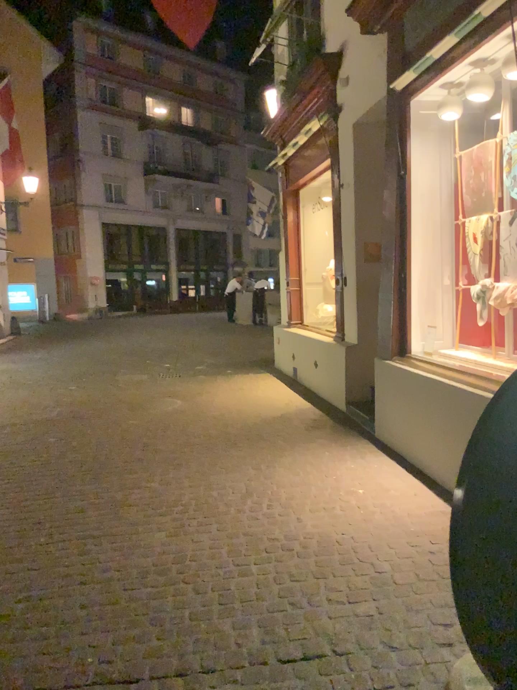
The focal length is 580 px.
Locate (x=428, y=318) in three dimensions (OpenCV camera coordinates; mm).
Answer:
(1371, -155, 4617)

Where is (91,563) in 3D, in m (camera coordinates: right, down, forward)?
(-0.90, 1.22, 3.11)

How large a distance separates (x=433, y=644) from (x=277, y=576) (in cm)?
82

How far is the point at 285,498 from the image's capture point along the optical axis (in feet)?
12.4

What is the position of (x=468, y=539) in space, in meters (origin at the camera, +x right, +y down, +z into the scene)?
(0.51, 0.49, 1.39)

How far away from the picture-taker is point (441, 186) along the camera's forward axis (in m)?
4.48

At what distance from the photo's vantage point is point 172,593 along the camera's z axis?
275 cm

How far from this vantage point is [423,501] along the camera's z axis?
3.57 m

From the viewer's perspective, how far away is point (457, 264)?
432cm

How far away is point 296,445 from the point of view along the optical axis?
16.2ft

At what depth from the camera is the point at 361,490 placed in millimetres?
3814

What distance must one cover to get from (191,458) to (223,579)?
200cm

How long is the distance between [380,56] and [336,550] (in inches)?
159

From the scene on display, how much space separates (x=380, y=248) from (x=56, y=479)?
3258mm

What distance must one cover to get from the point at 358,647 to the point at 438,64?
11.6 feet

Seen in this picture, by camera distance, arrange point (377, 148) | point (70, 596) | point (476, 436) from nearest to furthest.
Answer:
1. point (476, 436)
2. point (70, 596)
3. point (377, 148)

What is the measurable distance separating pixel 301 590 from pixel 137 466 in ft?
7.63

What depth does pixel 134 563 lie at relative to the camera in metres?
3.07

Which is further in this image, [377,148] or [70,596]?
[377,148]

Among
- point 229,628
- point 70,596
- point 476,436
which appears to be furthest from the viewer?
point 70,596

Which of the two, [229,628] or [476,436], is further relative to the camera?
[229,628]

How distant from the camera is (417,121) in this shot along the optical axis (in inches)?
179
